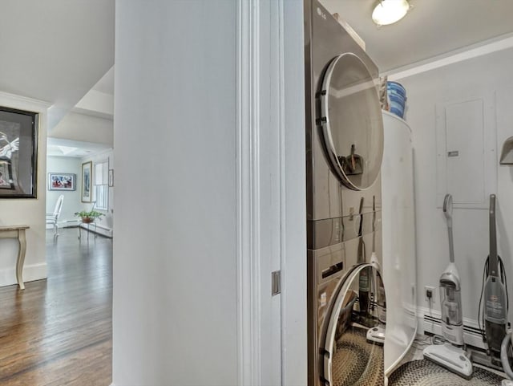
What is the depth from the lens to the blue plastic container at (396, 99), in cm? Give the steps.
Opposite edges: (396, 82), (397, 116)
Actual size across the line of sight ≈ 23.0 cm
Size in the image = √((397 - 396)² + (116 - 82)²) = 34 px
Focal length ≈ 270 px
Distance from the camera = focal length · actual size / size in the image = 270 · 23.0 / 34 = 182.6 cm
